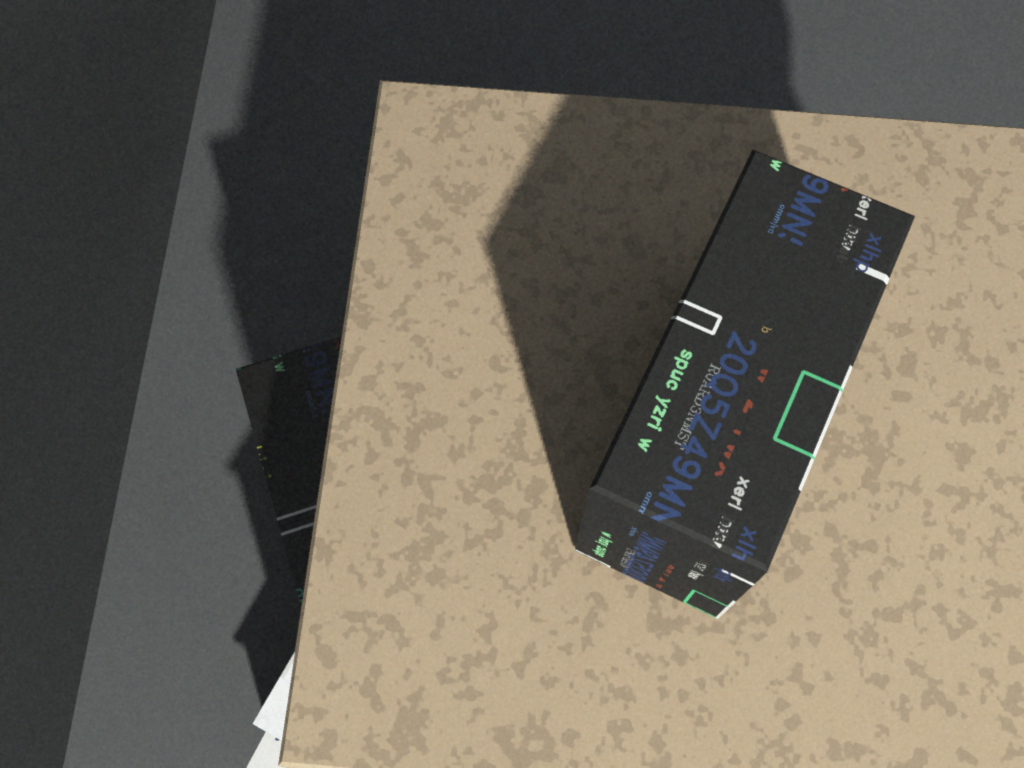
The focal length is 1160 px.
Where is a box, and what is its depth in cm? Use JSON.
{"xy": [742, 386], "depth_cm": 18.3}
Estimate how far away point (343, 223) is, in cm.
39.3
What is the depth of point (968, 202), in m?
0.25
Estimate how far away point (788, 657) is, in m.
0.21
